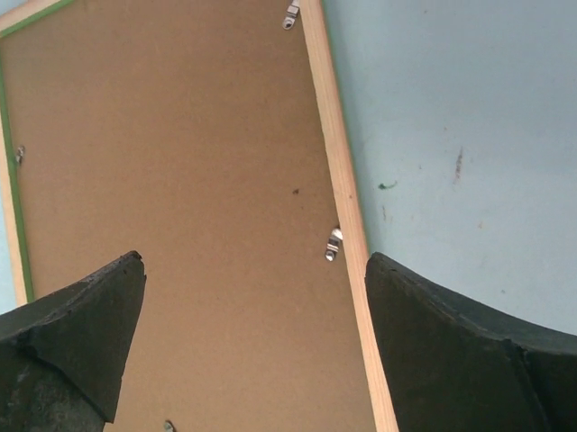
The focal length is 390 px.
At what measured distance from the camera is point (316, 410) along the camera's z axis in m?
0.278

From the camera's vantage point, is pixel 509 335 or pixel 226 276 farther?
pixel 226 276

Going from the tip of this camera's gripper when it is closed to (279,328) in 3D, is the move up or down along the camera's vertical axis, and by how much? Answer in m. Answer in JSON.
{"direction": "down", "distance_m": 0.066}

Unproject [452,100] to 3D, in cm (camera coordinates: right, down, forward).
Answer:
(10.4, -7.4, 25.6)

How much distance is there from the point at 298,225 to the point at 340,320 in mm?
72

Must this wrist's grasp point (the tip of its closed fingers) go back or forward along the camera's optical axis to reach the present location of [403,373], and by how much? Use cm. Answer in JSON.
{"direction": "back", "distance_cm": 3.5}

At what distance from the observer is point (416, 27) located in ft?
0.854

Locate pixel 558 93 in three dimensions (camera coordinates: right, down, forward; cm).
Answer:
(15.8, -7.2, 23.9)

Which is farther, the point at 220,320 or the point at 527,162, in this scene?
the point at 220,320

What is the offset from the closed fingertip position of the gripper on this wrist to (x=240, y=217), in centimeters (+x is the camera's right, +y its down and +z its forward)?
(-2.3, -1.6, 14.2)

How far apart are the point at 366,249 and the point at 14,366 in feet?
0.721

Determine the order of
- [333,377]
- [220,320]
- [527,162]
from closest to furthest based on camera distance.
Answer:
[527,162], [333,377], [220,320]

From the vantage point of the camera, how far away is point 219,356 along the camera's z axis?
30.0 centimetres

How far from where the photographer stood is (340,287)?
0.889 ft

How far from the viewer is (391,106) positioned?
0.874 feet

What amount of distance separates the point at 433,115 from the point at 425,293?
0.612ft

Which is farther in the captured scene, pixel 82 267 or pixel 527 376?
pixel 82 267

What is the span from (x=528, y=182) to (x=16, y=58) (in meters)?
0.450

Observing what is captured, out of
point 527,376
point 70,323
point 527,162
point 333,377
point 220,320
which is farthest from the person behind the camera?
point 220,320

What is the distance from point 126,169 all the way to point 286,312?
179mm

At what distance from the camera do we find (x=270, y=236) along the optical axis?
284 mm

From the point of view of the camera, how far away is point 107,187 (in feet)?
1.075

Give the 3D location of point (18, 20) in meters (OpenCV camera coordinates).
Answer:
(-0.264, -0.192, 0.357)

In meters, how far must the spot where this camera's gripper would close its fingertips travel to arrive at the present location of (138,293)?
0.044

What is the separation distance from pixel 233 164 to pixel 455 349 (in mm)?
231

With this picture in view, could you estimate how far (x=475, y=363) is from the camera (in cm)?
7.8

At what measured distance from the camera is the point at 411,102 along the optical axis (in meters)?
0.263
